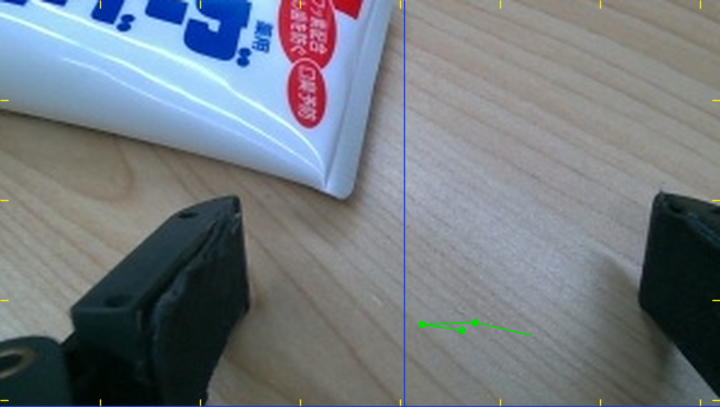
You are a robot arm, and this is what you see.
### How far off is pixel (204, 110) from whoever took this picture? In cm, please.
10.7 cm

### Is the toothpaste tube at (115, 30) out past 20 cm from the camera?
no

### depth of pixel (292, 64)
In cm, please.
11.0 cm

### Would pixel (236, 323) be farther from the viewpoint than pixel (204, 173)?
no

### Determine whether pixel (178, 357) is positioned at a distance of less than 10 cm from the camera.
yes

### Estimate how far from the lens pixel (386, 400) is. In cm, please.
9.8 cm

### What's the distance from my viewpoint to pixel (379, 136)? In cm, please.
12.2 cm

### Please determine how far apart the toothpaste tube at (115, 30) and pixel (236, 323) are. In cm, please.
6.3 cm

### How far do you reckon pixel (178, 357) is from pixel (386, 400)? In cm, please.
4.5 cm

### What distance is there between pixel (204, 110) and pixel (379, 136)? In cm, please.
3.9 cm

